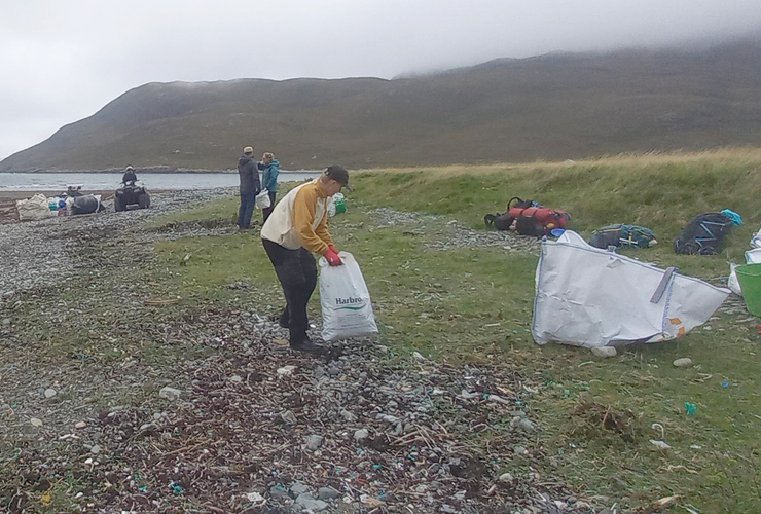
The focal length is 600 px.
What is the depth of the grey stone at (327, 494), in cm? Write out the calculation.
Edge pixels: (317, 494), (340, 492)
True span ≈ 14.5 cm
Span in pixels = √((340 - 317)² + (494 - 492)²) = 23 px
Distance = focal length · true span / span in pixels = 600 · 14.5 / 23 = 378.3 cm
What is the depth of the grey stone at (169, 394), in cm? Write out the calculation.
Edge pixels: (159, 390), (180, 396)
True span ≈ 18.6 cm
Span in pixels = √((180 - 159)² + (396 - 390)²) = 22 px
Distance = focal length · true span / span in pixels = 600 · 18.6 / 22 = 507.3 cm
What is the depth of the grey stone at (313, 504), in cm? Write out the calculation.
Edge pixels: (298, 495), (324, 509)
True span ≈ 17.8 cm
Span in pixels = √((324 - 298)² + (509 - 495)²) = 30 px
Distance = focal length · true span / span in pixels = 600 · 17.8 / 30 = 356.0 cm
